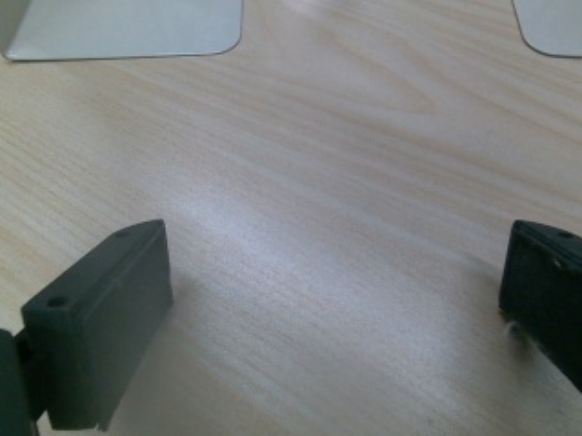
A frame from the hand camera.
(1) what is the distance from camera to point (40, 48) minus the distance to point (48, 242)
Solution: 3.8 centimetres.
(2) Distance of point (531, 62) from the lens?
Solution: 13.9 centimetres.
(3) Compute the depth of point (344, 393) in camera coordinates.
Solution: 9.1 centimetres.
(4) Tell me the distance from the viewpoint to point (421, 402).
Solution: 9.0 centimetres.
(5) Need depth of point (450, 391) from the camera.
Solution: 9.0 centimetres.
